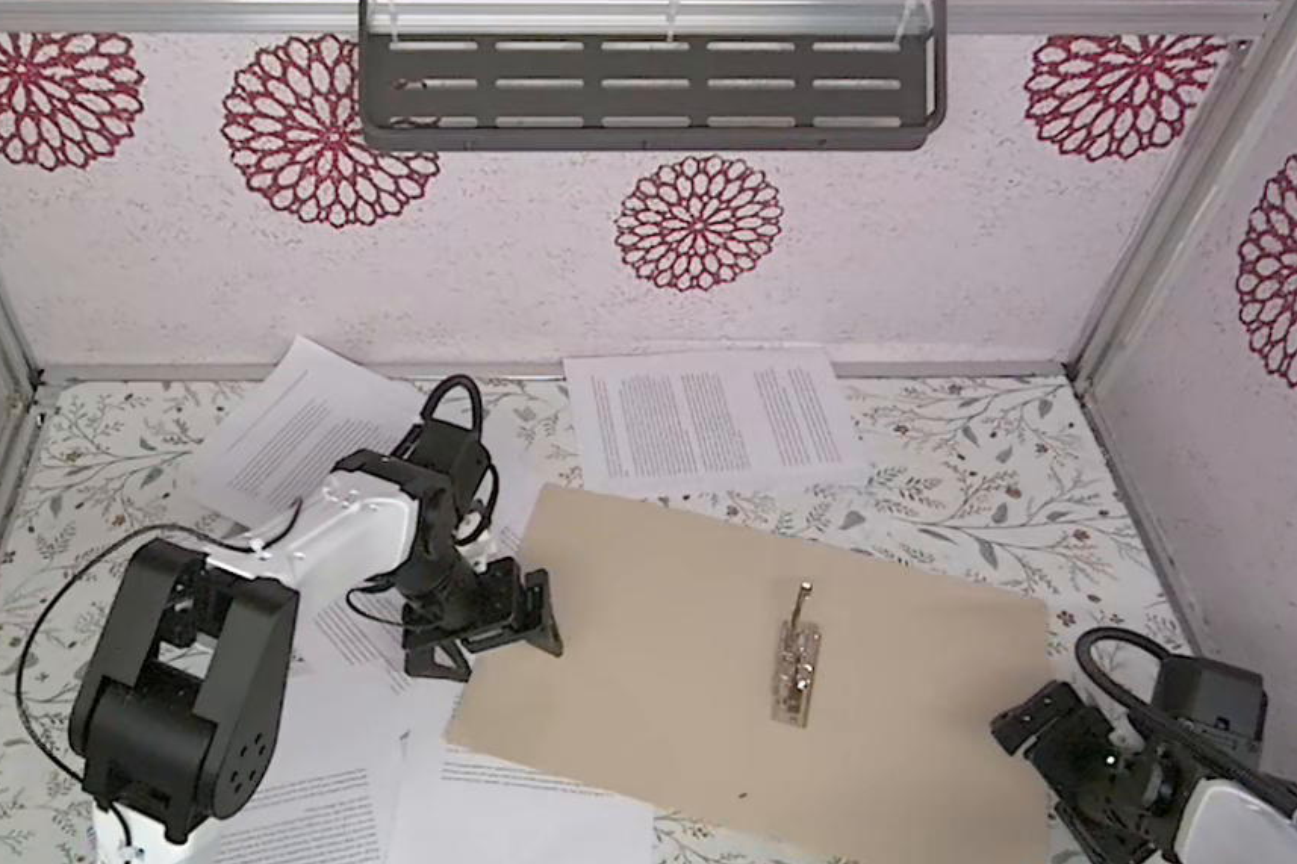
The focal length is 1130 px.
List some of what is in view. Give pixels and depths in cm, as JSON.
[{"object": "white printed sheet", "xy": [752, 422], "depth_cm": 119.5}]
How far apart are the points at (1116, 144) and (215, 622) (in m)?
0.962
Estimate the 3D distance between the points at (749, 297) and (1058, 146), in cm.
32.5
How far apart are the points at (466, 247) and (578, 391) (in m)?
0.198
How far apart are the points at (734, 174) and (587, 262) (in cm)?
17.5
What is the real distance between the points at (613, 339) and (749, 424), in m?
0.182
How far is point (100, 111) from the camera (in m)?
1.034
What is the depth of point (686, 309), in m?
1.235
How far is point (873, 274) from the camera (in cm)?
119.9
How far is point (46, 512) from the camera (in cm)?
112.0
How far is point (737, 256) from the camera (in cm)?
118.7
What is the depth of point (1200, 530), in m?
1.105
